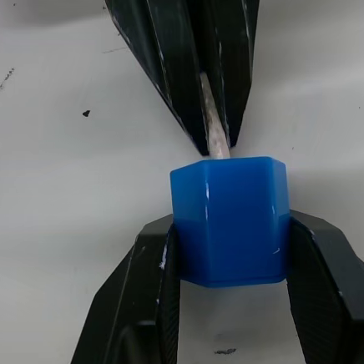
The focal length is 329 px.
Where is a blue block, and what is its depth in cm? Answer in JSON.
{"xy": [229, 218], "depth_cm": 7.7}
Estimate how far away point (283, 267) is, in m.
0.079
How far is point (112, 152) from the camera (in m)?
0.105
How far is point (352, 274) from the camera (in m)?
0.063
